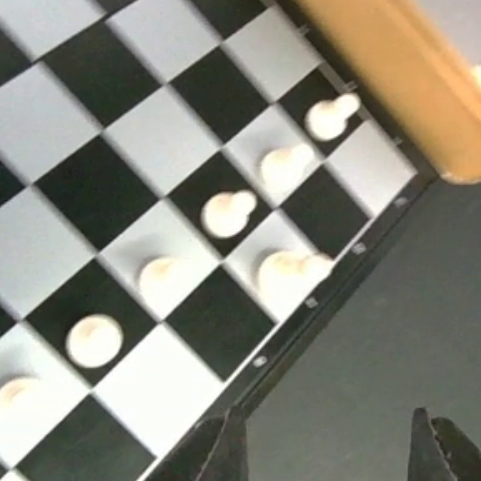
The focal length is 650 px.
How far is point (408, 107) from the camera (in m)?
0.296
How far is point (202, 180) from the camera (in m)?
0.243
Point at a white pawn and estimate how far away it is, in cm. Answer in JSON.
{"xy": [327, 120], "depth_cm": 26.7}
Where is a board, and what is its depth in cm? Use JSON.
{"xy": [42, 62], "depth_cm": 22.5}
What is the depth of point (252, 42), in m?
0.267
